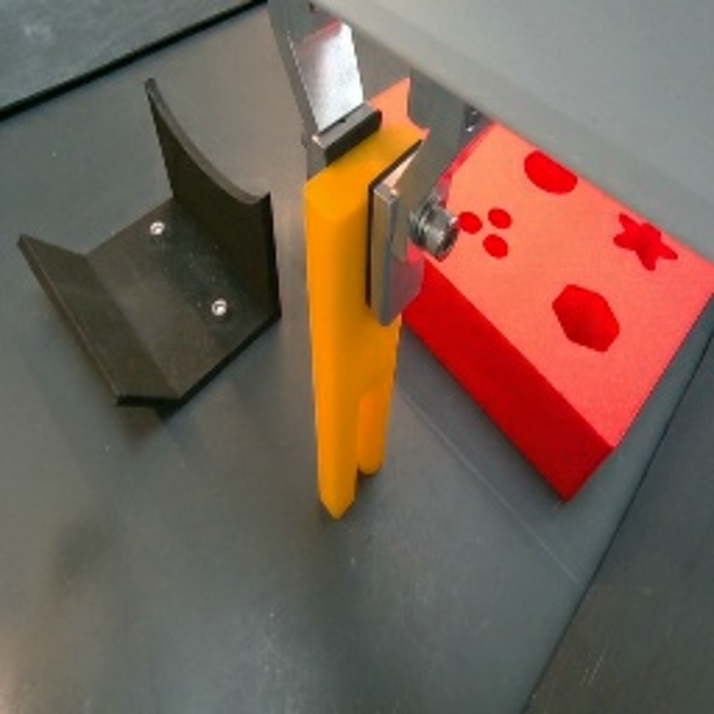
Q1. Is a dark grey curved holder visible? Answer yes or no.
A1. yes

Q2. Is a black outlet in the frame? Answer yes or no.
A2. no

